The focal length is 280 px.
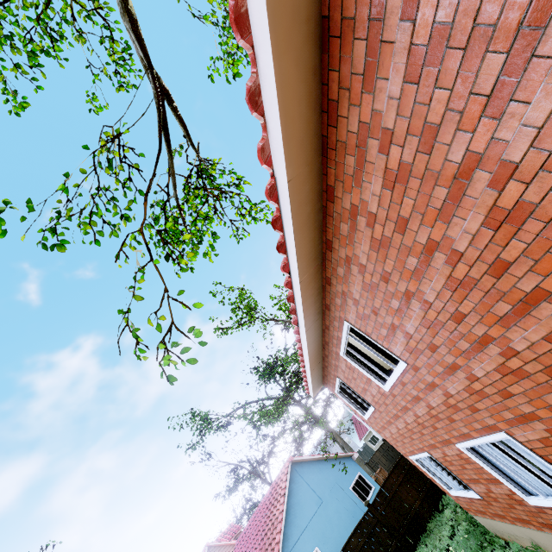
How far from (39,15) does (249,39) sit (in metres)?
7.76

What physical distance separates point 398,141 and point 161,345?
3.87 metres

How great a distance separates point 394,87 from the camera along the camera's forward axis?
2.28m

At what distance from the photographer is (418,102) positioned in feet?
7.28

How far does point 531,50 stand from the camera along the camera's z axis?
163 centimetres

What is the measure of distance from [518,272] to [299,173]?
2.36m

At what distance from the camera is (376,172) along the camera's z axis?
115 inches

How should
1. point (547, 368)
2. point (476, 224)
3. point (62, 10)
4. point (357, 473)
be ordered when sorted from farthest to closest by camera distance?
1. point (357, 473)
2. point (62, 10)
3. point (547, 368)
4. point (476, 224)

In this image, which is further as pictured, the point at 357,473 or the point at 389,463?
the point at 389,463

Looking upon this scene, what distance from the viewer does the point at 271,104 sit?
2520mm

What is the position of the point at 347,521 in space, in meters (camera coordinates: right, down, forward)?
(4.52, 15.60, 17.55)

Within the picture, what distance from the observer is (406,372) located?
5379 millimetres

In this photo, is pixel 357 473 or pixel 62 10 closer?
pixel 62 10

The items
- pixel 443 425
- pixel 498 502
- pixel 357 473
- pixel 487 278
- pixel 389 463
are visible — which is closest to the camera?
pixel 487 278

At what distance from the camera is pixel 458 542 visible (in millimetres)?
9531

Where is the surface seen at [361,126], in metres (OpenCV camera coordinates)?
(0.84, -1.47, 2.71)

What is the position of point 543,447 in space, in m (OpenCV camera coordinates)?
(3.79, 2.42, 3.90)

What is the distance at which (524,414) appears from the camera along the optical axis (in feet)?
12.3

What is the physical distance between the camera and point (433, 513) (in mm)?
12281

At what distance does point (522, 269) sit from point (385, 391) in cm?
526

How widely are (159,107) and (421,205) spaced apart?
185 inches

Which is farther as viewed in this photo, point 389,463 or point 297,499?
point 389,463

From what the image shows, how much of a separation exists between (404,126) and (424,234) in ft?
3.76
